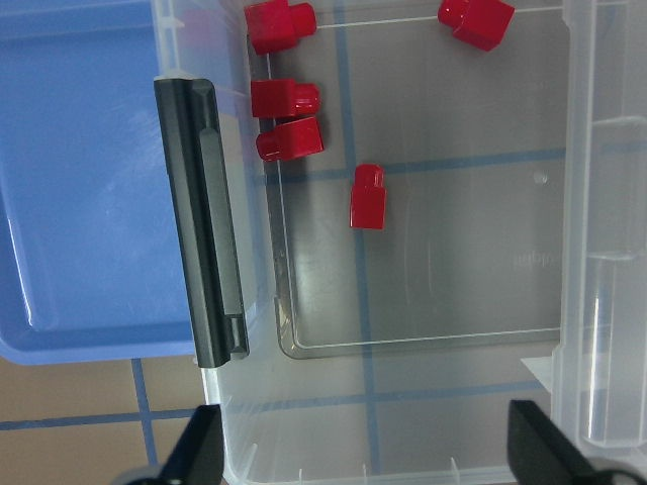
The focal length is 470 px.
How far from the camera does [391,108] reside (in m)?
0.447

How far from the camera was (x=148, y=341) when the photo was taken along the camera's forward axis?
18.66 inches

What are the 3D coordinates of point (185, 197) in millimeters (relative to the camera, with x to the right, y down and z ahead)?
(-87, -27, 282)

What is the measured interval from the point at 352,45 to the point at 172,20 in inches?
7.96

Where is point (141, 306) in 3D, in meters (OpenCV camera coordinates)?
(-0.198, 0.067, 0.491)

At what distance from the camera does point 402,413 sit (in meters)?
0.510

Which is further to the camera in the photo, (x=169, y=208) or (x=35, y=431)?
(x=35, y=431)

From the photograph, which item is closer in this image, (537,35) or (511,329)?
(537,35)

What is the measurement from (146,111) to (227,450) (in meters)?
0.314

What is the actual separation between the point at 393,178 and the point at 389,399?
0.236m

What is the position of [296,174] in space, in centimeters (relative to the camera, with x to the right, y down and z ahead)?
(-3.4, -6.6, 46.0)

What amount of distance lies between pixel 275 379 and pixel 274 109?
0.901 ft

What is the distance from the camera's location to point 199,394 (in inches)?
20.05

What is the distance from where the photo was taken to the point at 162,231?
0.475m

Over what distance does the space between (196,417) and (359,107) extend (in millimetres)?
366

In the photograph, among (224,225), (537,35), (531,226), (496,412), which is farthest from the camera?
(496,412)

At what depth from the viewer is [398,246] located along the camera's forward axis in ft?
1.559

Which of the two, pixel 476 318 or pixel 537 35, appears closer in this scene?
pixel 537 35

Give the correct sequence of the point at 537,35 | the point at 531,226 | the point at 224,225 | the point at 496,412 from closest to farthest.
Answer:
the point at 224,225 → the point at 537,35 → the point at 531,226 → the point at 496,412

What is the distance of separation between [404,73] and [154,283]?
324mm

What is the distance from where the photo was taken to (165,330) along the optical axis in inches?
19.09

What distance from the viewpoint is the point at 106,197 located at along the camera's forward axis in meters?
0.469

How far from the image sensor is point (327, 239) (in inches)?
18.65
